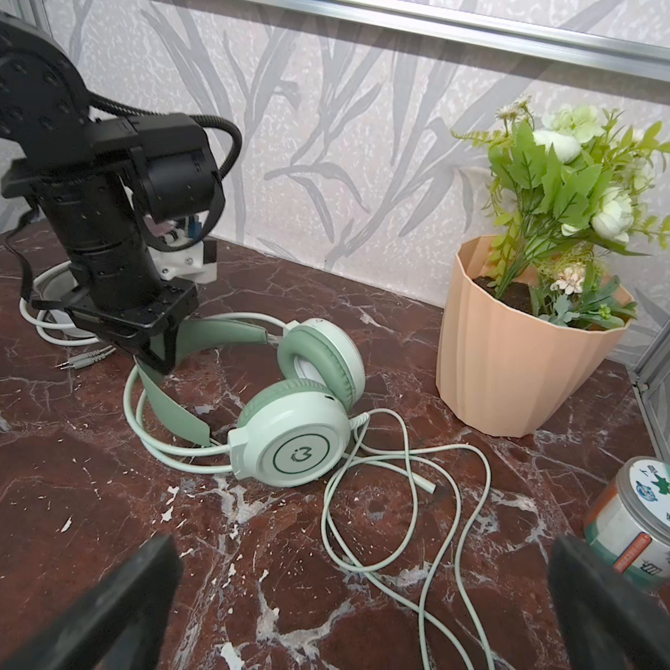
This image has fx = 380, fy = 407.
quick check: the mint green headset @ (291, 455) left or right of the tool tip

Left

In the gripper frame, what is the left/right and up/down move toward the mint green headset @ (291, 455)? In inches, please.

Left: 2 inches, down: 6 inches

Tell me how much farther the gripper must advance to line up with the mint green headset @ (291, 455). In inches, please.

8 inches

